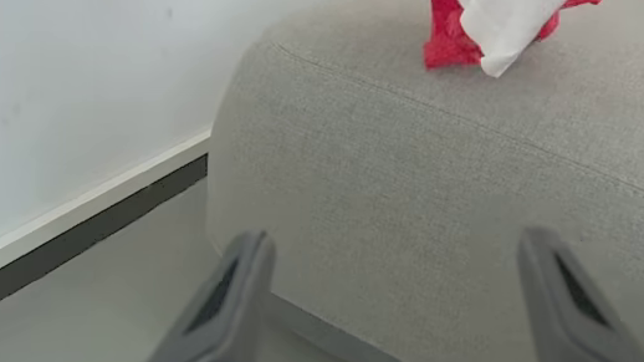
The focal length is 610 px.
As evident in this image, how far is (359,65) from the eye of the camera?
46.9cm

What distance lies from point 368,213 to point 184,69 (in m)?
0.399

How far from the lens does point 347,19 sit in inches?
20.11

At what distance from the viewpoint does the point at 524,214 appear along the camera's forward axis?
40.1 cm

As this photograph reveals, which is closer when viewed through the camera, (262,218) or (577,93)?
(577,93)

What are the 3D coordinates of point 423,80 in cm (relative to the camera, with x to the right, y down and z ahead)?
(7.6, -7.5, 45.1)

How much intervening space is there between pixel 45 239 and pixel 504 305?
1.590 feet

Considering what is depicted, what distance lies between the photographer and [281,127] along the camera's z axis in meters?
0.489

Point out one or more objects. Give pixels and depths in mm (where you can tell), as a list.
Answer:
- grey seat (581,134): 403 mm
- cushion (515,222)

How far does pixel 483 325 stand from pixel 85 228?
476mm

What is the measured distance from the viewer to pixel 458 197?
422 millimetres

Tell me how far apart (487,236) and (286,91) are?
0.194 metres

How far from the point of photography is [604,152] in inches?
15.52

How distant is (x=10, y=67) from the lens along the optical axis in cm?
57.0

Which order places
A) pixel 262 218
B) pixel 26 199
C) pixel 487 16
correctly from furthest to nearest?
1. pixel 26 199
2. pixel 262 218
3. pixel 487 16

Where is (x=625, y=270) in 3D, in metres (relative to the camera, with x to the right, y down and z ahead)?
(0.198, 0.058, 0.376)

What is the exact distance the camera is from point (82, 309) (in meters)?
0.661
